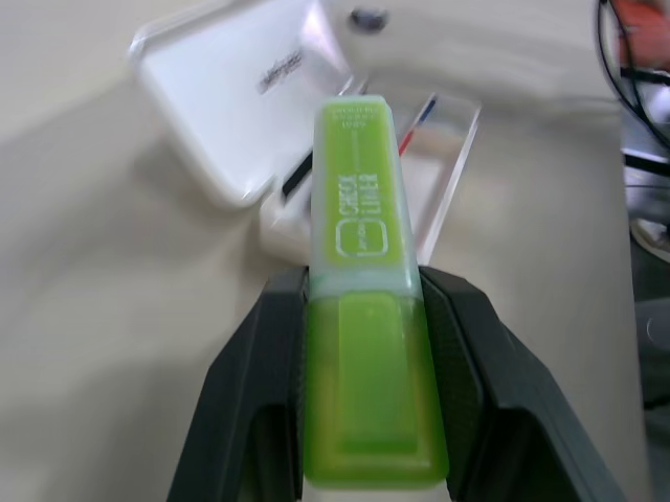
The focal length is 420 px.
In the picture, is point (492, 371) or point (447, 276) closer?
point (492, 371)

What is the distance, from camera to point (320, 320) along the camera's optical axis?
0.08 meters

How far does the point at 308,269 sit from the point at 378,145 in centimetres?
4.3

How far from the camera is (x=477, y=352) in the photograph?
0.06m

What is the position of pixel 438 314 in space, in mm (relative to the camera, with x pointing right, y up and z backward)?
(20, -11, -78)

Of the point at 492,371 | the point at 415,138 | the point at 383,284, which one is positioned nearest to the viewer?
the point at 492,371

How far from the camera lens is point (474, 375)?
6.1cm

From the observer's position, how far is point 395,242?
95 millimetres

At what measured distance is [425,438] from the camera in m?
0.07

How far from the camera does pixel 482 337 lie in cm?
6.7

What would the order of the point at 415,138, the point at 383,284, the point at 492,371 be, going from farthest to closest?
1. the point at 415,138
2. the point at 383,284
3. the point at 492,371

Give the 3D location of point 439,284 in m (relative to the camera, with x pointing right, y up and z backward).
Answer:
(0.021, -0.006, -0.084)

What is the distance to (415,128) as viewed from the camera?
26.6cm

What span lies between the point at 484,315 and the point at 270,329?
0.123 ft

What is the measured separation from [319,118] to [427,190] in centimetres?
11.6

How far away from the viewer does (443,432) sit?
0.07 metres

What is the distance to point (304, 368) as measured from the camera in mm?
73

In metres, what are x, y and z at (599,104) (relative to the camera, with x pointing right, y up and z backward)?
(0.220, 0.126, -0.336)

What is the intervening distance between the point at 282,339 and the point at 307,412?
0.02 metres

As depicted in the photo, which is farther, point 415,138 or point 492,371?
point 415,138

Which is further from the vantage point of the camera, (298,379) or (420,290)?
(420,290)

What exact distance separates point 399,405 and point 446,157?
8.07 inches
